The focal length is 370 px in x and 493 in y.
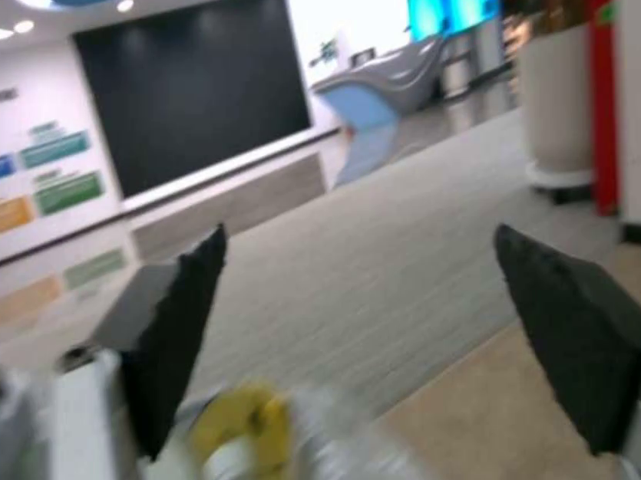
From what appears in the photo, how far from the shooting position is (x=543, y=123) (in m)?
1.41

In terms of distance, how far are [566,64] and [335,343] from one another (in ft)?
3.54

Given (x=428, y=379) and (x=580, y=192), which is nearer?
(x=428, y=379)

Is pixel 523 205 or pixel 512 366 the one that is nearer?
pixel 512 366

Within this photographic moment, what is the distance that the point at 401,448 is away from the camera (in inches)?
27.39

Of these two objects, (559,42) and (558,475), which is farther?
(559,42)

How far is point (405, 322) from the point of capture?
1.07 m

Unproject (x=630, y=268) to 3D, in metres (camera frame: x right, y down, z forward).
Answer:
(0.783, 0.055, 0.907)

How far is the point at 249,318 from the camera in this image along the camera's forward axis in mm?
1468

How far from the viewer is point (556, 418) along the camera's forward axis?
62.9cm

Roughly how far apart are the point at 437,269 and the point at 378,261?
301 mm

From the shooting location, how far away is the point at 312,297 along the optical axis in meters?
1.44

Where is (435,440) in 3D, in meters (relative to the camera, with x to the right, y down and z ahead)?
(0.215, 0.280, 0.683)

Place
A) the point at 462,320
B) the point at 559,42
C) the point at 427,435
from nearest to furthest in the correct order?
the point at 427,435 → the point at 462,320 → the point at 559,42

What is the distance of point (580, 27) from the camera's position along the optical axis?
1.21 meters

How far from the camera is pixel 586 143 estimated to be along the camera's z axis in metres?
1.30

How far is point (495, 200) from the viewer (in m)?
1.67

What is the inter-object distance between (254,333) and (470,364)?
0.78 meters

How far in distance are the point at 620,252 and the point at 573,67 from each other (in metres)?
0.55

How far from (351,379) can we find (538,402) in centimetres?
41.6

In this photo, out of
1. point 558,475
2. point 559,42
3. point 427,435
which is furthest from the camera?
point 559,42

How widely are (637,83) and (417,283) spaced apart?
0.71 meters

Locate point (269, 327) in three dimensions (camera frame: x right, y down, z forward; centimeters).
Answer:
(-18.4, 23.5, 135.5)
